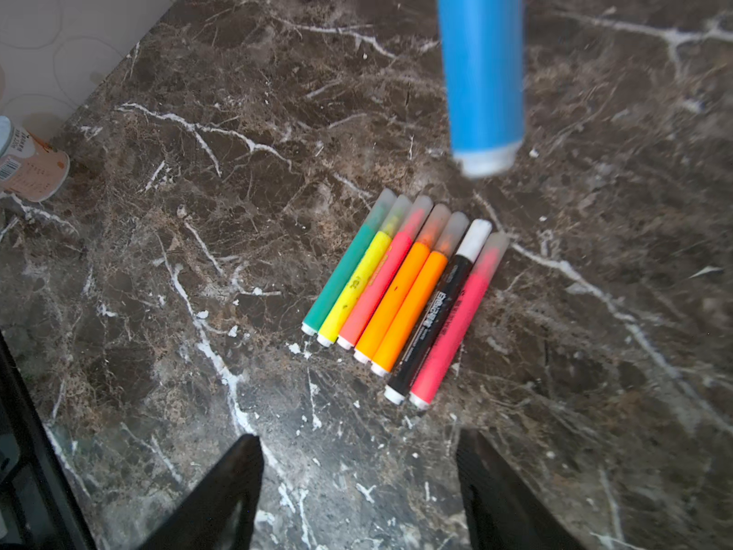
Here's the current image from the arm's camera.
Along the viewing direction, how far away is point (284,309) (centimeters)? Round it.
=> 27 centimeters.
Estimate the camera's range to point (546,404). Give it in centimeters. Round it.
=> 21 centimeters.
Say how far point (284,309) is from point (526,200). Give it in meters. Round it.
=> 0.22 meters.
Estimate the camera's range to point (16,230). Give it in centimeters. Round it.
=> 39 centimeters.
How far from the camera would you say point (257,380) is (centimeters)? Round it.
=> 26 centimeters.
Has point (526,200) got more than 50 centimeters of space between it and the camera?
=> No.
